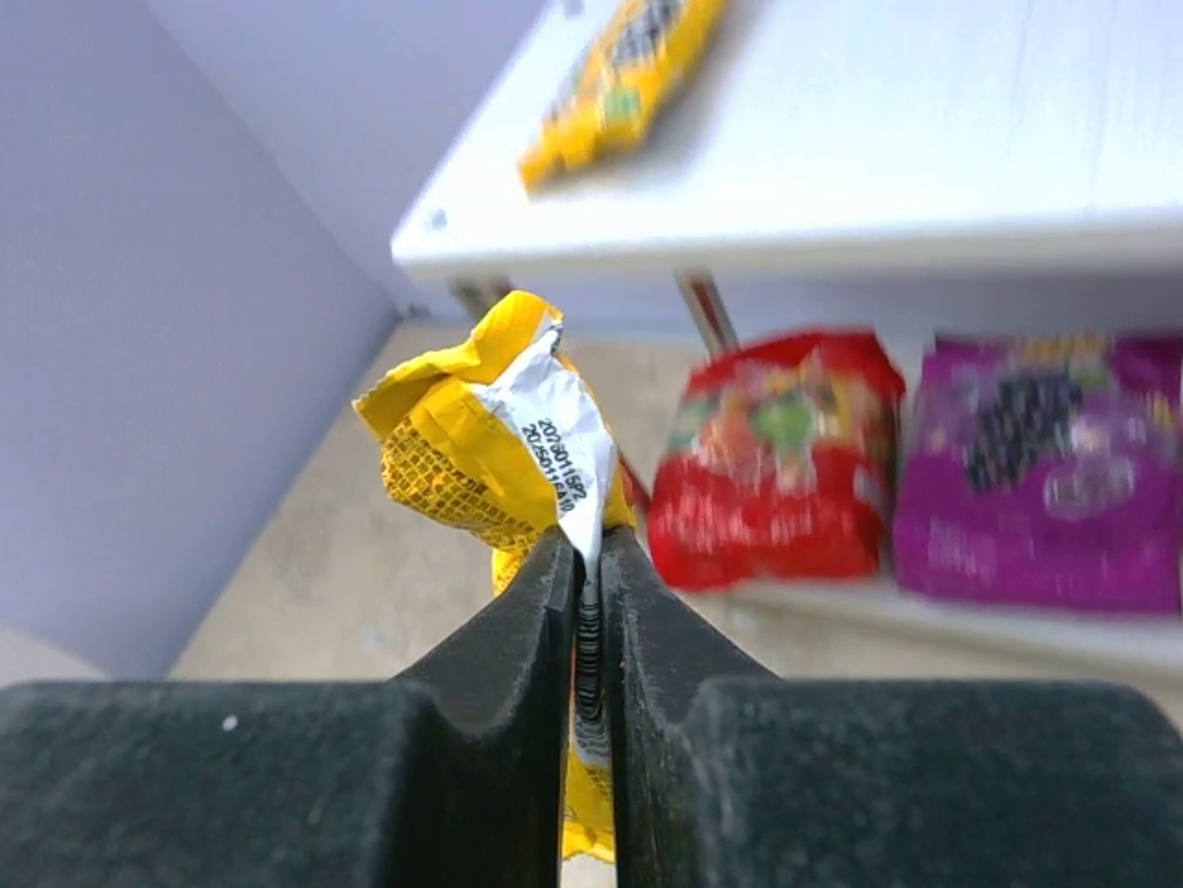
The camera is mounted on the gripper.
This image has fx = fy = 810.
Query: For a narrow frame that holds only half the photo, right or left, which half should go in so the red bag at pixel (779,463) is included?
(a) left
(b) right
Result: b
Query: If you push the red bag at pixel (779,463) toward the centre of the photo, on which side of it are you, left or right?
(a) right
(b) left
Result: a
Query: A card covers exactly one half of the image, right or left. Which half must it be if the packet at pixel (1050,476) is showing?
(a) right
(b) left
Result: b
